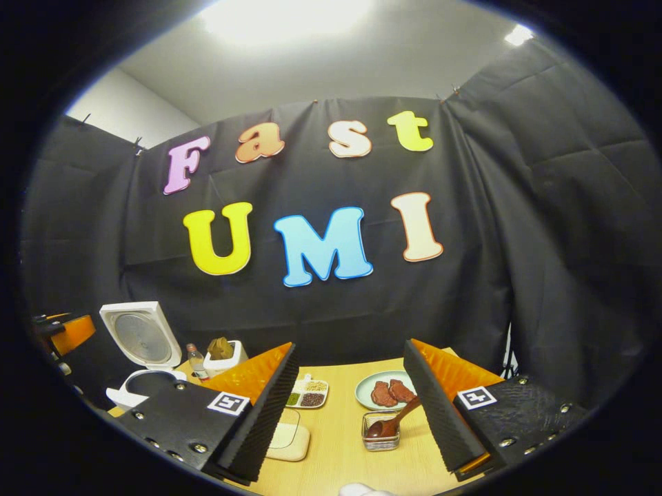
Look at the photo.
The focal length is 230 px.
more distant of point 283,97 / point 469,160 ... point 283,97
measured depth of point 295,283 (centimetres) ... 84.5
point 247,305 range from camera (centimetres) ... 83.5
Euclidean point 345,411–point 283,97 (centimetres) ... 271.9
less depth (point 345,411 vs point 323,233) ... point 345,411
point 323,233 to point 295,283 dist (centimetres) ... 24.4
